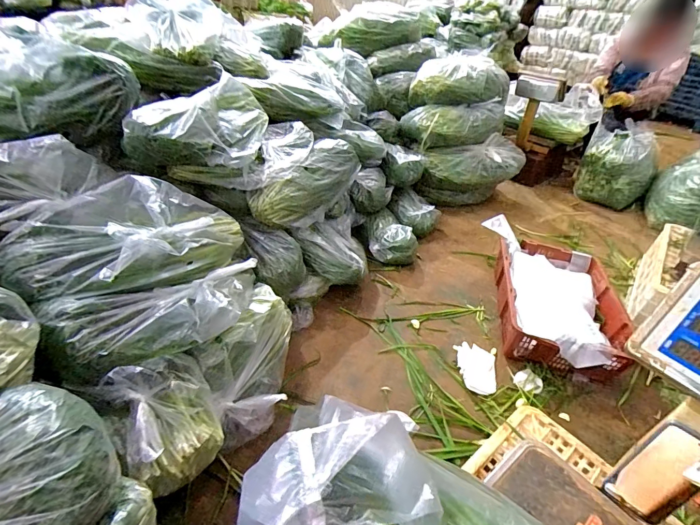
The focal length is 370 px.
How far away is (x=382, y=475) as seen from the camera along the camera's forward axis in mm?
252

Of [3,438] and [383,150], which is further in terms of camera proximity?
[383,150]

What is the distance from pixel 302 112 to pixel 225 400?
37.53 inches

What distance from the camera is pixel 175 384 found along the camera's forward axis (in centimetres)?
64.2

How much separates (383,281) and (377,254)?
0.10m

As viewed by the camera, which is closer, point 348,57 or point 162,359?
point 162,359

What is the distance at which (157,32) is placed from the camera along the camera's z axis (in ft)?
3.65

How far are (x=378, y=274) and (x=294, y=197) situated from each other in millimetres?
395

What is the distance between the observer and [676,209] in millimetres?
1545

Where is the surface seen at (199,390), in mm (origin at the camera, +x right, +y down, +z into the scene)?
(-264, 224, 652)

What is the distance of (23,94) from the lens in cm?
83.7

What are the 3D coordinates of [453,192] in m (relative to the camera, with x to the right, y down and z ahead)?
(0.453, -0.307, 1.628)

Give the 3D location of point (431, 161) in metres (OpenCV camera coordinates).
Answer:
(0.345, -0.429, 1.584)

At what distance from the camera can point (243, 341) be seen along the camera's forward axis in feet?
2.61

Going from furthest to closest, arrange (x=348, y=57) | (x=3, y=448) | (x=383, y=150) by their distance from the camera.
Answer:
1. (x=348, y=57)
2. (x=383, y=150)
3. (x=3, y=448)

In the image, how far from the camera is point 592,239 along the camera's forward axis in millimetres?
1563

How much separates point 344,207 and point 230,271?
1.879ft

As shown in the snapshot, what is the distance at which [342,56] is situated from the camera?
165.2 cm

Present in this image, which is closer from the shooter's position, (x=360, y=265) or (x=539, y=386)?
(x=539, y=386)

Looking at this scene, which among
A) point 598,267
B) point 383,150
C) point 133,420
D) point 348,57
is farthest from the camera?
point 348,57

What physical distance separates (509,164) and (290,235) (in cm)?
105.9

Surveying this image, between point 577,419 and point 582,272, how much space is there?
49.0cm

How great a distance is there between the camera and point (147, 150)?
2.912 ft
